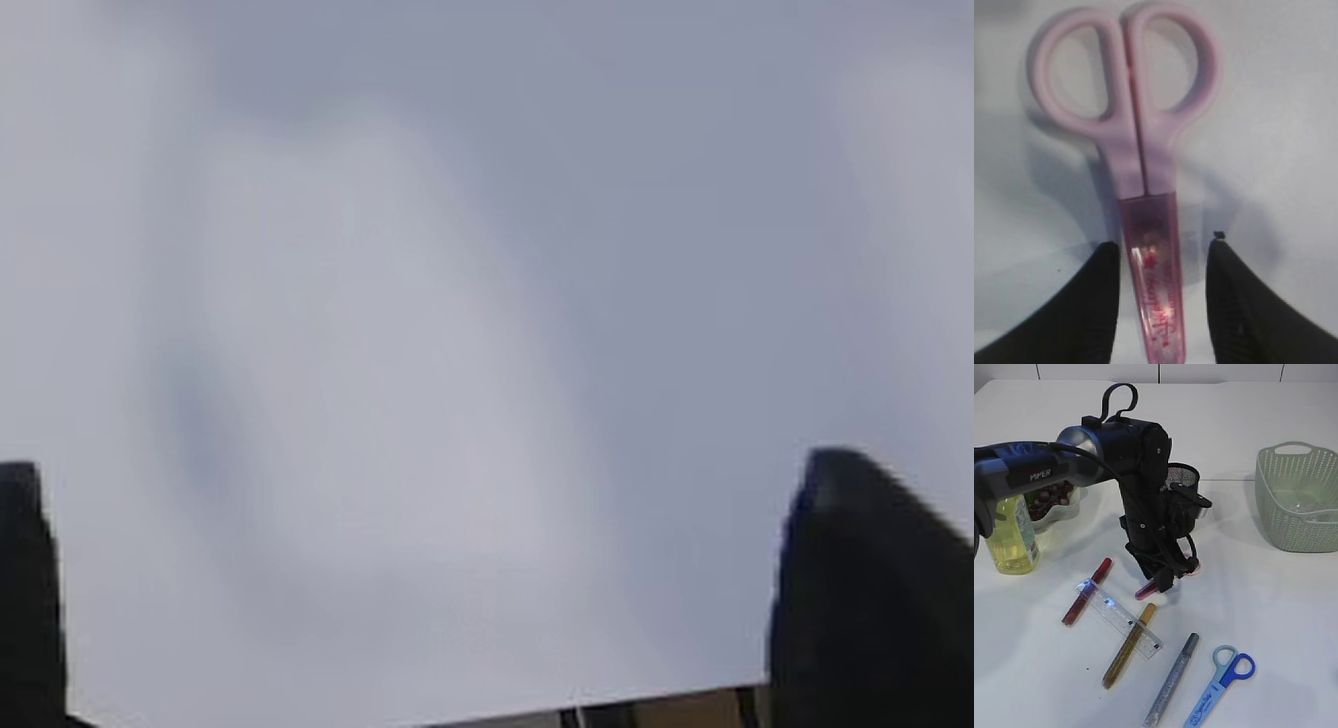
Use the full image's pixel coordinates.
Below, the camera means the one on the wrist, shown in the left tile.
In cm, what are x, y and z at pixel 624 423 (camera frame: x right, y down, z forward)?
(2.7, 1.1, 30.7)

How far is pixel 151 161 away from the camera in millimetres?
303

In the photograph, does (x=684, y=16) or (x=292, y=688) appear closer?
(x=684, y=16)

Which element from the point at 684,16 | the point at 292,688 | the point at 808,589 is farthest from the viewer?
the point at 292,688

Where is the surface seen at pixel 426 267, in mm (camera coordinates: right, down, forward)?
(-12, -19, 304)

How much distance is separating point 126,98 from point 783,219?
13.2 cm

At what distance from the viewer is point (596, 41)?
29.5 centimetres

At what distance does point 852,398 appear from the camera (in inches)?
11.95

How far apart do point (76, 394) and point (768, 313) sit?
139mm

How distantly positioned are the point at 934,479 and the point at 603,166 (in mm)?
87

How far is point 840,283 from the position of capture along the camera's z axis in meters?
0.300

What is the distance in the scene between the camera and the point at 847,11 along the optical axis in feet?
0.957

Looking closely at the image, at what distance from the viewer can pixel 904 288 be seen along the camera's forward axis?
0.300 metres

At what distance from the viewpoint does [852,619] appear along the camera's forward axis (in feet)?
0.346

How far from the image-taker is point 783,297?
0.301 m

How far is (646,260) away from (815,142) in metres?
0.040

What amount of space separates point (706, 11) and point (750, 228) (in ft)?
0.142

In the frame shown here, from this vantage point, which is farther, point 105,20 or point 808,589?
point 105,20

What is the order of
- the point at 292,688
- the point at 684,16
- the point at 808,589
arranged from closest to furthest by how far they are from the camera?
the point at 808,589, the point at 684,16, the point at 292,688

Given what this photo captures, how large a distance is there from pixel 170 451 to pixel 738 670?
0.394ft

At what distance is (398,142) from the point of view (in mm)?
300

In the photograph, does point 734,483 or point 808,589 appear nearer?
point 808,589

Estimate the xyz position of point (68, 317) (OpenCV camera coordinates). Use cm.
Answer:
(-8.5, -0.9, 30.9)
